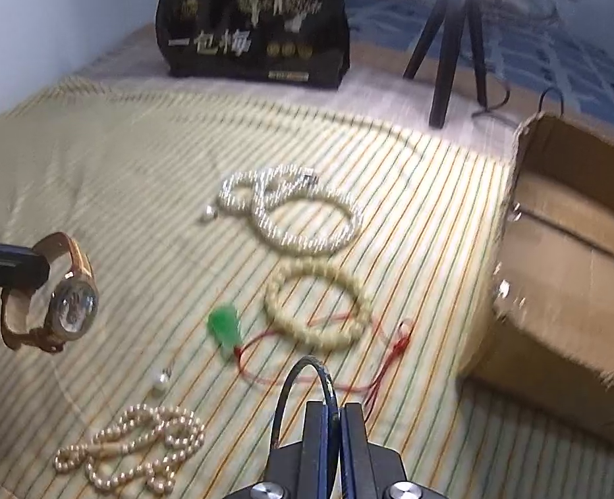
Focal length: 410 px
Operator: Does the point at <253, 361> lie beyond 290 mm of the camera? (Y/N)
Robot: N
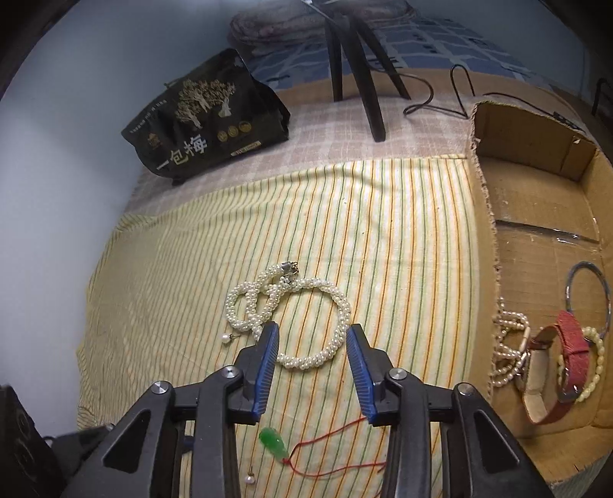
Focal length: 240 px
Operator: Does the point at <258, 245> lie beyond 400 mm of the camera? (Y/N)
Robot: N
